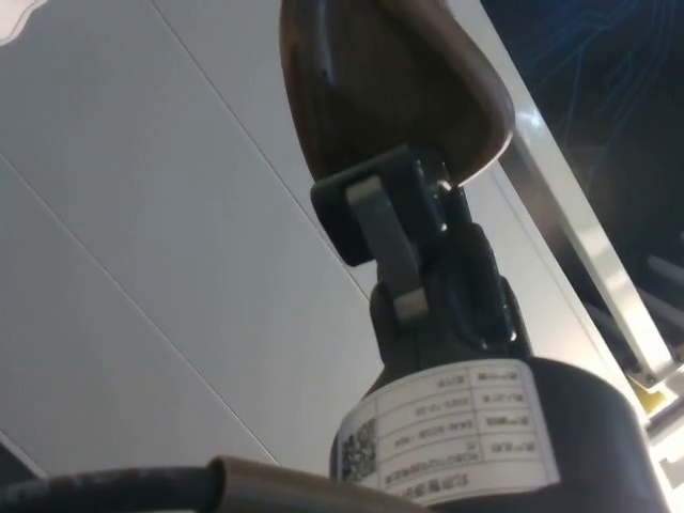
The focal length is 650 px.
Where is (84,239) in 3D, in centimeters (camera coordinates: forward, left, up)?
(129.8, 51.4, 5.6)

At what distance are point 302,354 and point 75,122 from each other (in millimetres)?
666

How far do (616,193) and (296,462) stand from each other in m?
1.95

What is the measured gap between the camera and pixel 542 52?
2538 millimetres

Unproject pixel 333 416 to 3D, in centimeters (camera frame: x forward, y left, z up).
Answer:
(153.3, 2.3, -34.9)

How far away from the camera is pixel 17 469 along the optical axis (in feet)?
4.68

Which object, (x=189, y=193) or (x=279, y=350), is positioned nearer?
(x=189, y=193)

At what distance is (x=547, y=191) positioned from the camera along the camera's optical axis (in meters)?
1.89

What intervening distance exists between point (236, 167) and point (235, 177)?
22mm

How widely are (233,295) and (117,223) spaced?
27.5cm

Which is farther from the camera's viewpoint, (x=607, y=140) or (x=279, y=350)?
(x=607, y=140)

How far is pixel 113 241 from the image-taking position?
130.8cm

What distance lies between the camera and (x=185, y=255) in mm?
1341

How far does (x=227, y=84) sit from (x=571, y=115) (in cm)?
183.3

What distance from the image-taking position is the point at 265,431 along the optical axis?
1.51 m

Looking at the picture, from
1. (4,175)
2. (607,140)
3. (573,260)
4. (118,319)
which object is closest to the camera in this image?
(4,175)

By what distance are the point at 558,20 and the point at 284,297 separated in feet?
5.81

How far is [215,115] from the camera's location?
1251 millimetres

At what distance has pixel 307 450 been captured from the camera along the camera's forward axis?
154.9cm

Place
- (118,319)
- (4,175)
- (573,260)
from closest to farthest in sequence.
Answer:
(4,175) < (118,319) < (573,260)

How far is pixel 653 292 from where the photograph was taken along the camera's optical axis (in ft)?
9.82

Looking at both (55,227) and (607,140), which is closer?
(55,227)

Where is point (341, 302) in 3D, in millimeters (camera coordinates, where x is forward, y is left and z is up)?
(1438, 5, -77)
